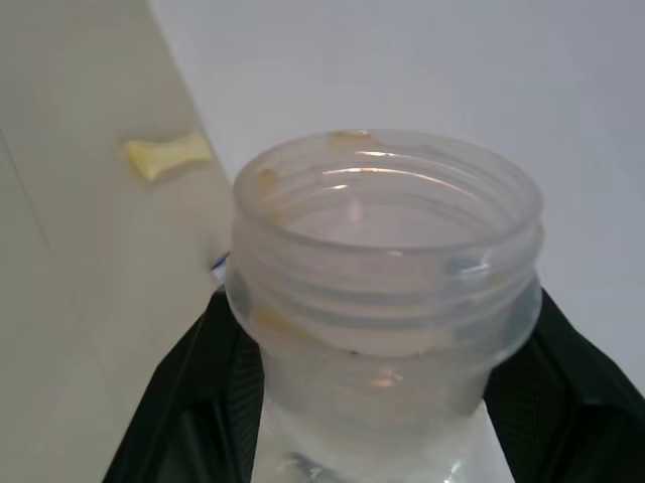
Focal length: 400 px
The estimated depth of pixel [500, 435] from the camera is 7.5 cm.
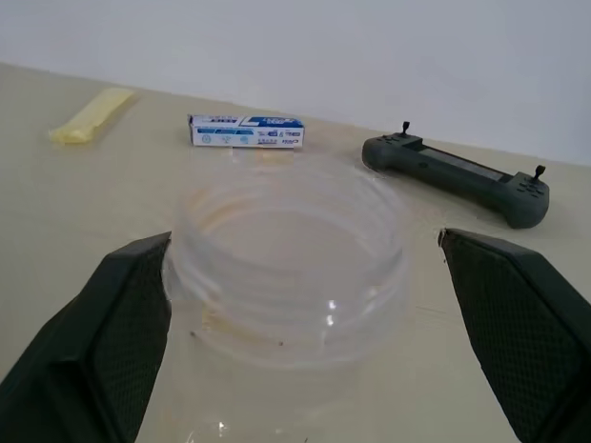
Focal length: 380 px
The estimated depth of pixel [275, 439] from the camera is 18.4 cm.
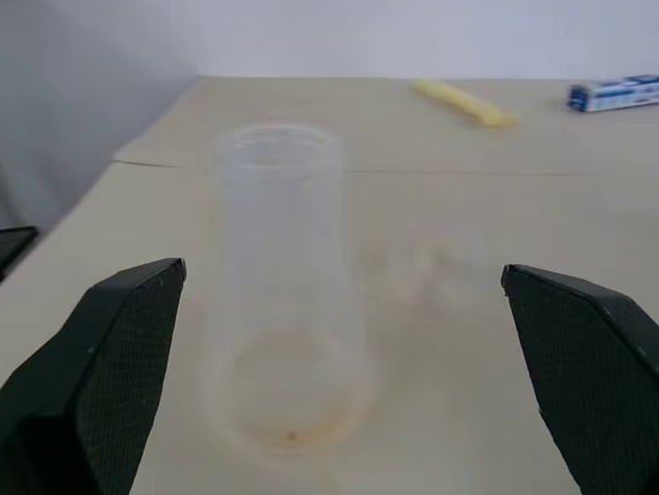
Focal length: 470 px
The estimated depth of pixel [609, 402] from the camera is 6.9 cm.
